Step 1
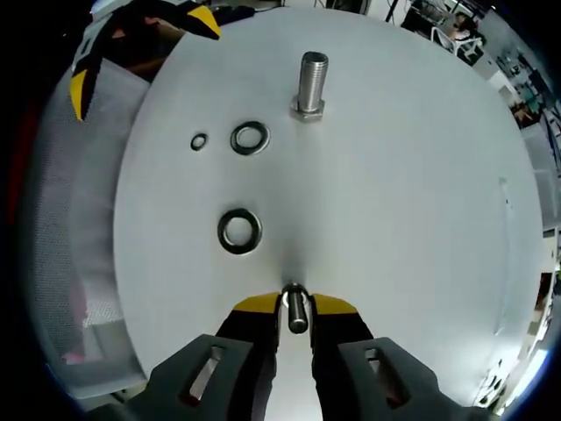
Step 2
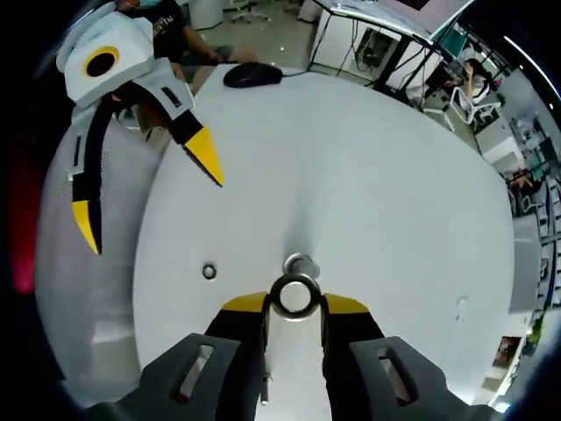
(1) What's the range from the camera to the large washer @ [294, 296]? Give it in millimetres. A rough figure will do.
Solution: 203 millimeters
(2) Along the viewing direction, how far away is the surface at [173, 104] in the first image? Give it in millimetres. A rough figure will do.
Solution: 162 millimeters
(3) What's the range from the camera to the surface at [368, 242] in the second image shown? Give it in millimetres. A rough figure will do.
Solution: 229 millimeters
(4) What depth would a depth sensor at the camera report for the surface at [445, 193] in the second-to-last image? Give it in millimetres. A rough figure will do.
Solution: 144 millimeters
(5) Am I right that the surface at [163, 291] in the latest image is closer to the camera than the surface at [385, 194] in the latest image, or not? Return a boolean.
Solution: True
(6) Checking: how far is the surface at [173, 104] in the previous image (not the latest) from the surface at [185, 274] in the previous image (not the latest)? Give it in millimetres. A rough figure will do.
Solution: 190 millimeters
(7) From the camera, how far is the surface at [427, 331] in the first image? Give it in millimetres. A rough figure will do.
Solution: 120 millimeters
